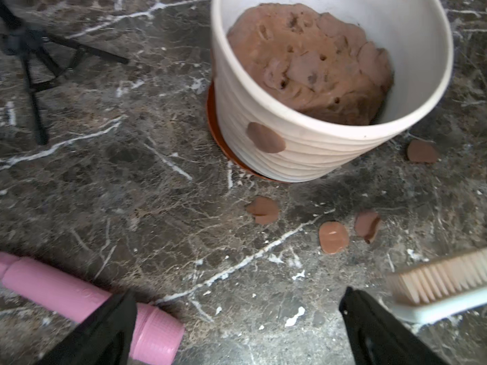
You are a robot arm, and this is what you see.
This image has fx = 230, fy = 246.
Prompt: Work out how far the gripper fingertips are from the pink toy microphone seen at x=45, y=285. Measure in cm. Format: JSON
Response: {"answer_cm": 26.4}

